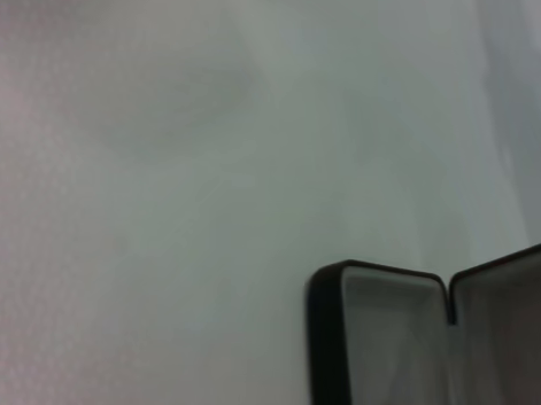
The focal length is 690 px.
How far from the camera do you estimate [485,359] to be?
0.25 m

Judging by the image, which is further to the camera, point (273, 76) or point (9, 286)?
point (273, 76)

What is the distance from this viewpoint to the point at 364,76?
0.29 m

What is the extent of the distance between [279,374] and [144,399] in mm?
50

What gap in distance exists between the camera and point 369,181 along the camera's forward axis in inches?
10.93

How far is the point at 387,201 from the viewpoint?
283mm

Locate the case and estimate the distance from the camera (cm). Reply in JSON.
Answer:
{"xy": [454, 381], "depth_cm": 25.7}

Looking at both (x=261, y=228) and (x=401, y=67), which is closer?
(x=261, y=228)

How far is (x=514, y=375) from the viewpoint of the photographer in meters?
0.23

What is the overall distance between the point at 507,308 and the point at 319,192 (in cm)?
7.8

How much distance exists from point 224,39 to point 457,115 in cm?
14.8

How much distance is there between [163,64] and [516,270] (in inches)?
5.36

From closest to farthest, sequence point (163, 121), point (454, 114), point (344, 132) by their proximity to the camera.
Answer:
point (163, 121)
point (344, 132)
point (454, 114)

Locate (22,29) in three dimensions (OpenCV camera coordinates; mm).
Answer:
(-64, -45, 189)

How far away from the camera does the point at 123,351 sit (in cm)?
18.6

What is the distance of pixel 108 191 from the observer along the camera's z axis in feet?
0.64

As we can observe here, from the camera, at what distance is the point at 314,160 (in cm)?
25.7

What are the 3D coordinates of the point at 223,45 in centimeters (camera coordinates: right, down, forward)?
(-1.6, -5.3, 23.9)
